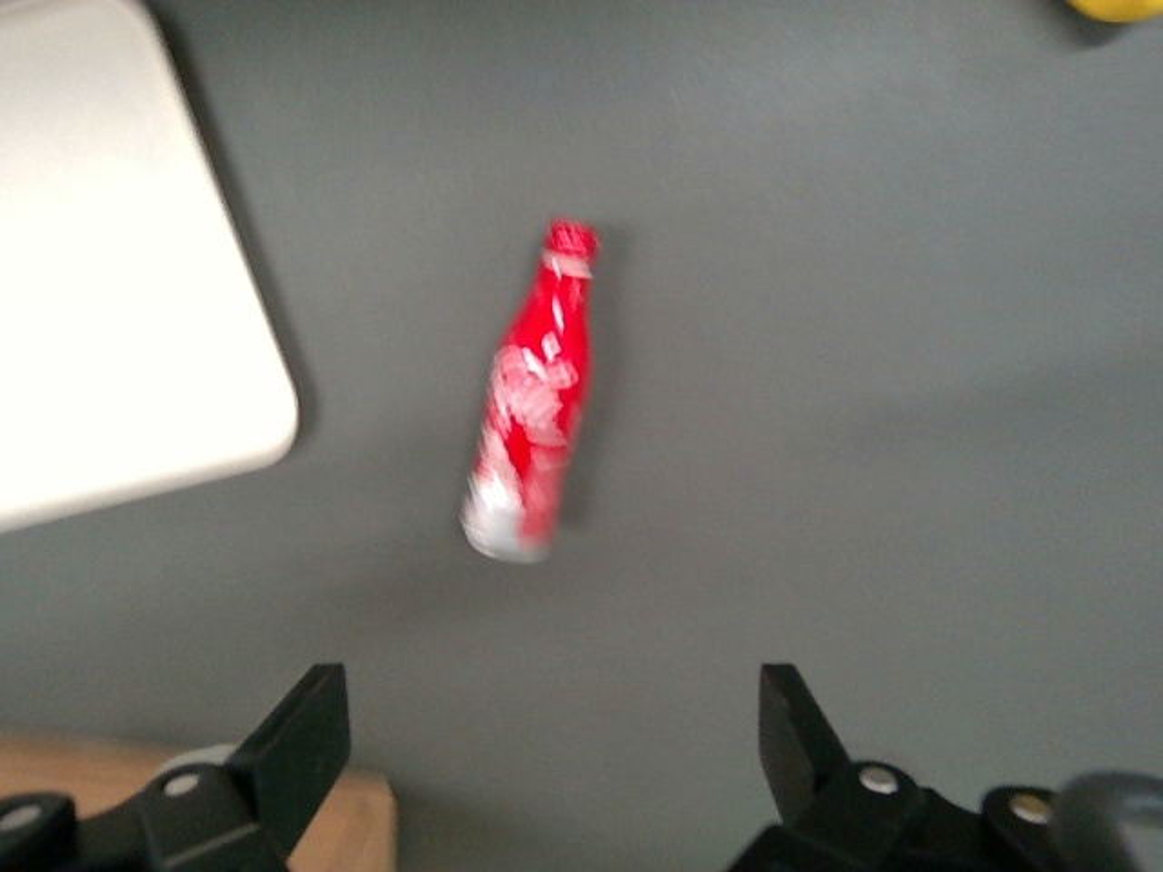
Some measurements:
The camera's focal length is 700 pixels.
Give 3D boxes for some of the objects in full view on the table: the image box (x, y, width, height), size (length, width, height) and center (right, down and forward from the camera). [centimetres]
red bottle: [462, 220, 136, 341], [19.7, 5.4, 3.7], [-2.6, -2.0, 39.9] cm

